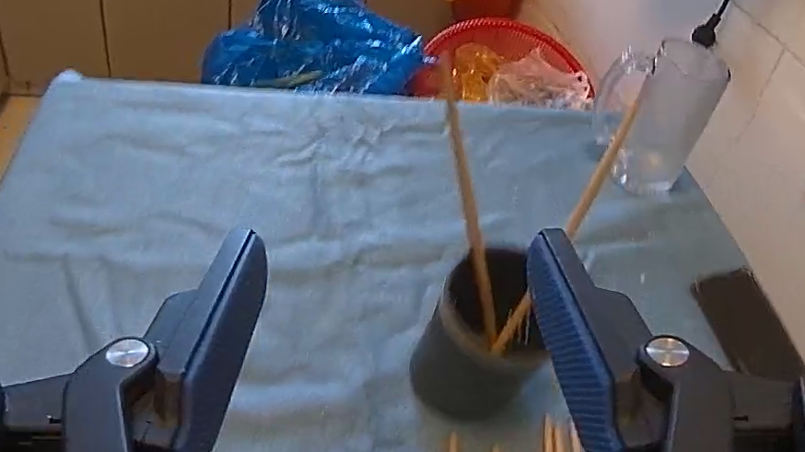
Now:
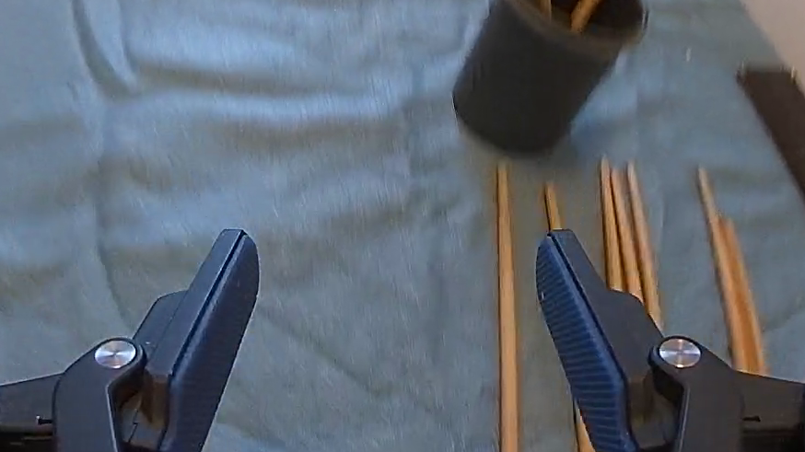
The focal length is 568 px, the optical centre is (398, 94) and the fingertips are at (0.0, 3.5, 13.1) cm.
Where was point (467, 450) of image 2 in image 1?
out of view
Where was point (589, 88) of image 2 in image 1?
[523, 380]
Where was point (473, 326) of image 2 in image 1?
out of view
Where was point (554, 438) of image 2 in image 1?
out of view
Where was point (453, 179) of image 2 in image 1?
out of view
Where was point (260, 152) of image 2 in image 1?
[242, 436]
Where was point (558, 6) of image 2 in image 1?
[496, 314]
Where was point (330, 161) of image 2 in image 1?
[302, 443]
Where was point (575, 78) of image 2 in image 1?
[505, 382]
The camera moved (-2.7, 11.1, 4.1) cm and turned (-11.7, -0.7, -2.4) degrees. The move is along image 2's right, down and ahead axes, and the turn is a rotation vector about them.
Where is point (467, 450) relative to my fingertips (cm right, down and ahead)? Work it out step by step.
Match in image 1: out of view, so can't triangulate
Estimated depth: about 20.4 cm
Right of the camera: about 2.9 cm
Down from the camera: about 15.0 cm
Offset = (right, down, depth) - fingertips = (2.9, 15.0, 20.4) - (0.0, 3.5, 13.1) = (2.9, 11.5, 7.3) cm
Is that point where the fingertips would close? no
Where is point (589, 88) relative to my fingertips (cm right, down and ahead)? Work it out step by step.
Match in image 1: (523, 380)
Lens distortion: too large to triangulate
Estimated depth: about 28.7 cm
Right of the camera: about 10.0 cm
Down from the camera: about -0.3 cm
Offset = (right, down, depth) - fingertips = (10.0, -0.3, 28.7) - (0.0, 3.5, 13.1) = (10.0, -3.8, 15.6) cm
Is that point where the fingertips would close? no
